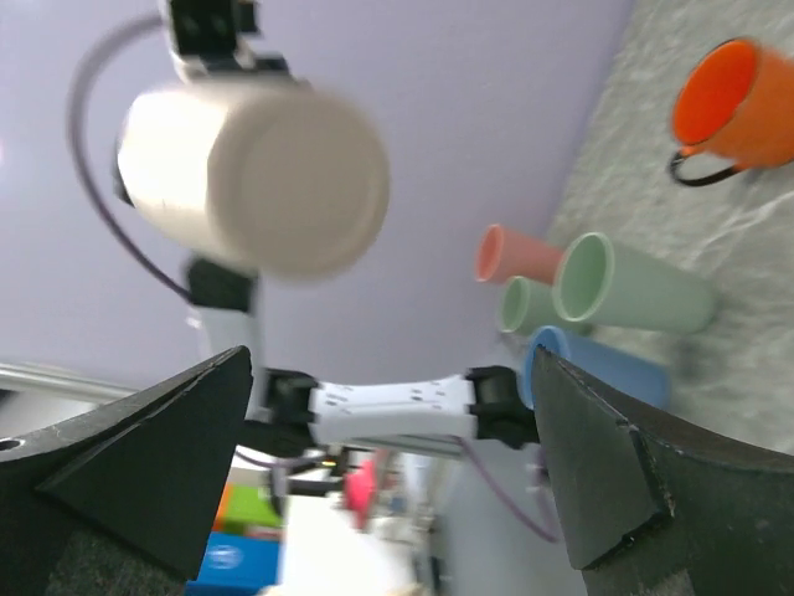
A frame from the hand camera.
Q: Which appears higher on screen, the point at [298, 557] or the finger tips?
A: the finger tips
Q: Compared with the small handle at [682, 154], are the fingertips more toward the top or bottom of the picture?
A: bottom
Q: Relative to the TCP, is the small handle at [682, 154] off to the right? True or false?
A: true
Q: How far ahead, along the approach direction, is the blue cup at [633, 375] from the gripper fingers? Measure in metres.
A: ~0.172 m
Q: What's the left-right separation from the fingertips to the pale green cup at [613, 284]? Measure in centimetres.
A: 18.4 cm to the right
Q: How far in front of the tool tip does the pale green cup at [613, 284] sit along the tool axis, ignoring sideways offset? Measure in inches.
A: ~7.8 in
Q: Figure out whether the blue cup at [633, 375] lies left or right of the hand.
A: right
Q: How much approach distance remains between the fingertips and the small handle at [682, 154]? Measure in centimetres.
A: ~31.0 cm
